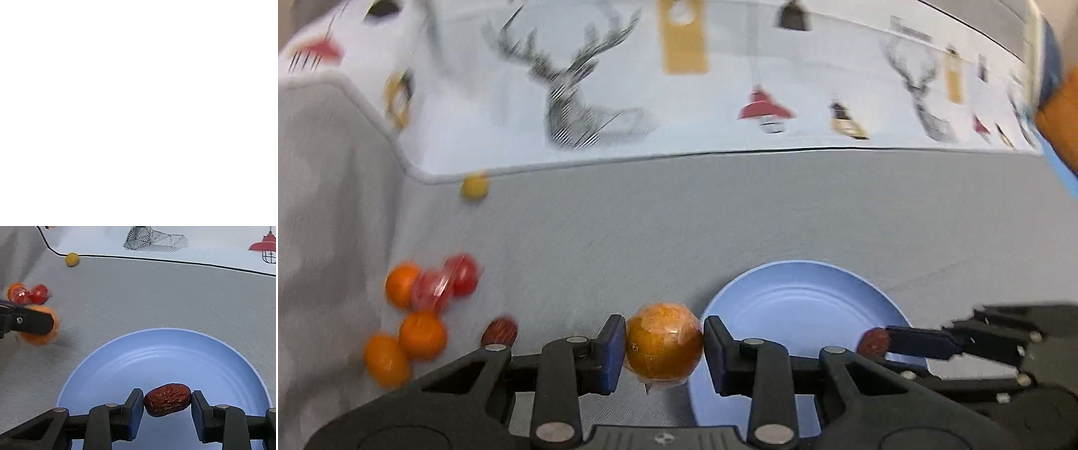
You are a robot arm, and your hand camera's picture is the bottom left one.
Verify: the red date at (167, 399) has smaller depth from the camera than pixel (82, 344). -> Yes
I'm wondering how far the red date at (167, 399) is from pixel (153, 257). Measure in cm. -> distance from pixel (153, 257) to the red date at (167, 399) is roughly 31.5 cm
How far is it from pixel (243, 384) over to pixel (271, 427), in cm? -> Measured point to point, pixel (243, 384) and pixel (271, 427) are 14.6 cm apart.
